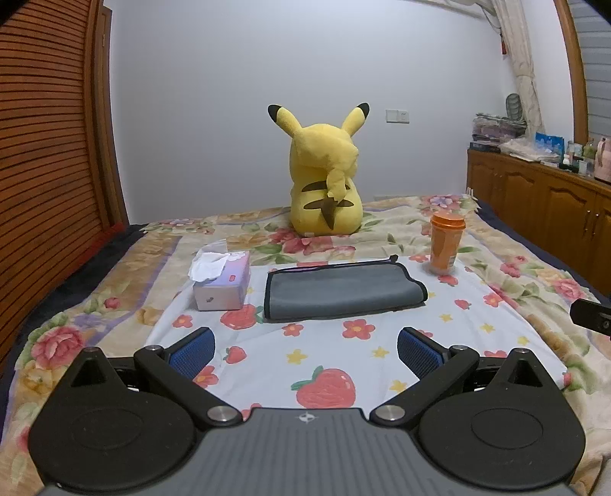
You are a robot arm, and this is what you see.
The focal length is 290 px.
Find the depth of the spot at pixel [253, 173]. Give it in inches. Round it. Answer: Approximately 69 inches
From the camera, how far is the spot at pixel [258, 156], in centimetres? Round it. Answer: Approximately 171 centimetres
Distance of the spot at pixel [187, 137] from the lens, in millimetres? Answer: Approximately 1600 millimetres
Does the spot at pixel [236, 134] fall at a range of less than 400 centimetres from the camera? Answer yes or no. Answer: Yes
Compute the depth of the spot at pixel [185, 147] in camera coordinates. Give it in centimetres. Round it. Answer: Approximately 163 centimetres
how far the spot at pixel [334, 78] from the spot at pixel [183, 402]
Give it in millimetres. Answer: Approximately 1916 millimetres
